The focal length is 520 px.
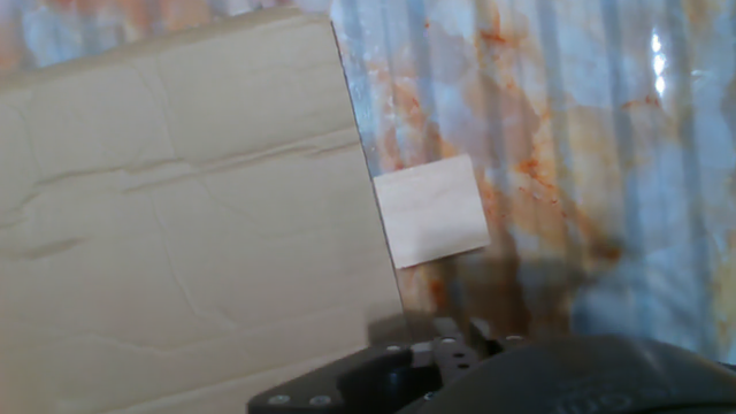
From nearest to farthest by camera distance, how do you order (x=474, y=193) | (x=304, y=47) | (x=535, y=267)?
(x=474, y=193)
(x=304, y=47)
(x=535, y=267)

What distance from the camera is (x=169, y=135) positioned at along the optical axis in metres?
0.36

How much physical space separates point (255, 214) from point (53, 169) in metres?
0.14

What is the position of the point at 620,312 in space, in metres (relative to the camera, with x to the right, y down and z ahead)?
(0.178, 0.075, 0.380)

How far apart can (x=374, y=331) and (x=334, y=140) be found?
0.14m

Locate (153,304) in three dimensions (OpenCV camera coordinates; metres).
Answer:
(-0.155, 0.066, 0.364)

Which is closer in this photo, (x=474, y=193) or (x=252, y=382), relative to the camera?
(x=474, y=193)

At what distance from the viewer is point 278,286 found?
365 mm

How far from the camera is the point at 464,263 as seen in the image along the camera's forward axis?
1.233ft

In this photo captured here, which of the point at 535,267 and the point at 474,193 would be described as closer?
the point at 474,193

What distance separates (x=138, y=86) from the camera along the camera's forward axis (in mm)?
356

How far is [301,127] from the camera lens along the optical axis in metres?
0.36

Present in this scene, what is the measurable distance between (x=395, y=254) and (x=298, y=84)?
136 mm

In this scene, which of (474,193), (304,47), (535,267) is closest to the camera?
(474,193)

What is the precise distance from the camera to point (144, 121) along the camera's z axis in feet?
1.17

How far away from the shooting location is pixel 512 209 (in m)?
0.37

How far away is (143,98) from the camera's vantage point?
356 mm

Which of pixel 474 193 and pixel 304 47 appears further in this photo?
pixel 304 47

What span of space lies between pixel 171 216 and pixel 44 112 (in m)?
0.11

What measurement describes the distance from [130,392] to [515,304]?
0.28m

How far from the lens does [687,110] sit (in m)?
0.37

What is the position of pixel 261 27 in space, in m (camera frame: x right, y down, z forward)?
(-0.077, -0.123, 0.353)

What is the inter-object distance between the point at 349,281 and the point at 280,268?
0.05 m
